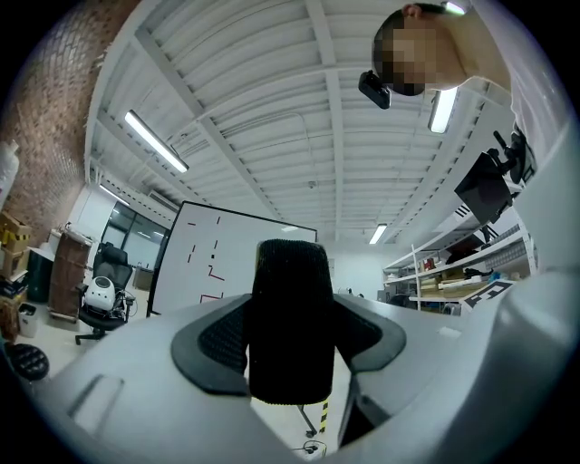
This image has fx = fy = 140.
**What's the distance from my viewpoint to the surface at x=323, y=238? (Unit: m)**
I'd say 4.479 m.

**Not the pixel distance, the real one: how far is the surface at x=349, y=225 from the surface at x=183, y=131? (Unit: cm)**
They're about 413.6 cm apart.

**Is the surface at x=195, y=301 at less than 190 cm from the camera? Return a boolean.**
true

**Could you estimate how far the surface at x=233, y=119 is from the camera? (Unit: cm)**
139.0 cm from the camera.

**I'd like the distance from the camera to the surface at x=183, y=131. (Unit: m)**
I'd say 1.480 m.

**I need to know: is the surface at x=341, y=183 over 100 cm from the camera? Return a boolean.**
true

